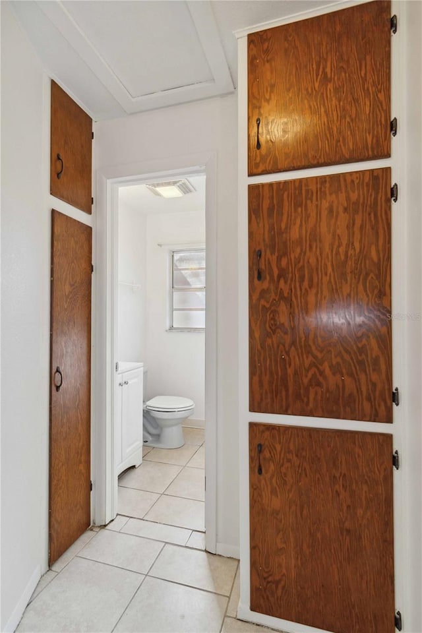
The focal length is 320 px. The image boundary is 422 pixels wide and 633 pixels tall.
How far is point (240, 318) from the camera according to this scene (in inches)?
56.3

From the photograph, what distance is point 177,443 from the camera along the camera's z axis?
3.34 m

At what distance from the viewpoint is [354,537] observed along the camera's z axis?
129 centimetres

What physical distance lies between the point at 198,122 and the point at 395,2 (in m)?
1.01

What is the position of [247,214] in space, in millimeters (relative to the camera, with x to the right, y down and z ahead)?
(162, -450, 1435)

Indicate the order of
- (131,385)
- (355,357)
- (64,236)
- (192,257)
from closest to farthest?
(355,357) → (64,236) → (131,385) → (192,257)

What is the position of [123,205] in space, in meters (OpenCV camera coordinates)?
(-0.96, -1.22, 3.58)

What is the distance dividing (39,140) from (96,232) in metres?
0.58

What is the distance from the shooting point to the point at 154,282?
13.5 ft

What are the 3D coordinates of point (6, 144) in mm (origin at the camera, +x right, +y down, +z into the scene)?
(-868, -728, 1377)

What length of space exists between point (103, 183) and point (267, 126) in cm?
113

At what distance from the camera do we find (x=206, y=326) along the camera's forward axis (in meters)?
1.84

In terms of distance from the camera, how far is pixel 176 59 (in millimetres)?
1607

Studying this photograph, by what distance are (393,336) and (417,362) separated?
0.13 metres

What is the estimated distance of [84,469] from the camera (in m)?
1.99

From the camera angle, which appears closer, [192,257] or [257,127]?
[257,127]

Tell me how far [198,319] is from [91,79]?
2.70 meters

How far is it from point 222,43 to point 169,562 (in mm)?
2615

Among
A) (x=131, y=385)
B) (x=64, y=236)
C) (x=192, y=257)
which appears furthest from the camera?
(x=192, y=257)

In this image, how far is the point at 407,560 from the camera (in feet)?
4.01

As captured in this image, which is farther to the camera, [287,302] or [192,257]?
[192,257]

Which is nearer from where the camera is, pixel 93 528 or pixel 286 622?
pixel 286 622

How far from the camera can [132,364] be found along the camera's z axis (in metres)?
2.86
